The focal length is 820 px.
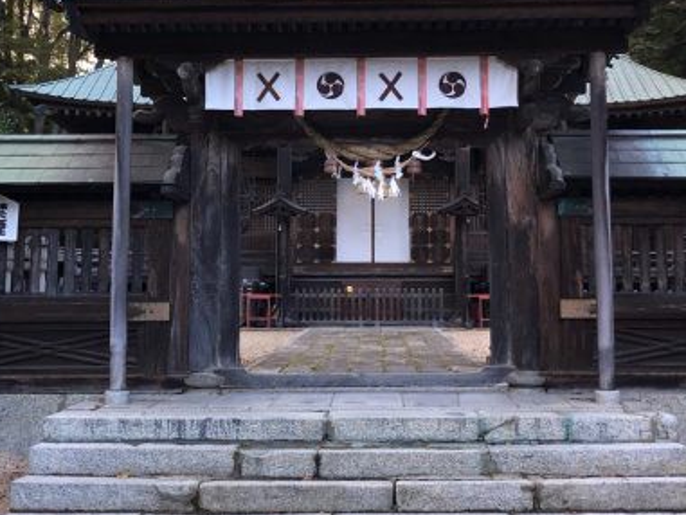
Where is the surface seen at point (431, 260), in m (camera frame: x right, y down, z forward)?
(2.48, 0.04, 22.91)

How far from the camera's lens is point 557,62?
8536mm

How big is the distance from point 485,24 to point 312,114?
2.40 meters

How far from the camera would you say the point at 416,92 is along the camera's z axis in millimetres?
8359

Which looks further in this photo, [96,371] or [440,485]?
[96,371]

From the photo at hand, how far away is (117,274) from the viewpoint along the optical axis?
8.24m

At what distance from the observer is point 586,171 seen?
885 centimetres

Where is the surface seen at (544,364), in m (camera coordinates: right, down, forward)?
(2.19, 1.14, 8.96)

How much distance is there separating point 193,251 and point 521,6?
439 cm

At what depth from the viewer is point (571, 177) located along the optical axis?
28.7 ft

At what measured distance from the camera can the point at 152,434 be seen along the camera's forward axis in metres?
7.32

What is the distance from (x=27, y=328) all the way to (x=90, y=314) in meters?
0.75

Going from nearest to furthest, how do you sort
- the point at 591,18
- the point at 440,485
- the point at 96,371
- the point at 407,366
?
the point at 440,485 → the point at 591,18 → the point at 96,371 → the point at 407,366

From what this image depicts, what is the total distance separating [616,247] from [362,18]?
3.81m

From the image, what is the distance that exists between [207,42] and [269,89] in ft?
2.68

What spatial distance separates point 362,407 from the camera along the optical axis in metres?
7.77

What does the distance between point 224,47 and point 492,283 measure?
401 centimetres

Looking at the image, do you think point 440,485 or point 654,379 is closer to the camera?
point 440,485

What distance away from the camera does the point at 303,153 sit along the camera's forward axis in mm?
21994

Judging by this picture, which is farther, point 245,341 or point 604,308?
point 245,341

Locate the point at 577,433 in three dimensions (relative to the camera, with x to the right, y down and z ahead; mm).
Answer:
(2027, 1500, 7189)

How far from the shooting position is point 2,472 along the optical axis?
875 centimetres

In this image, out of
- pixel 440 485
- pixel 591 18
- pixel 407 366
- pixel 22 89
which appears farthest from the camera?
pixel 22 89
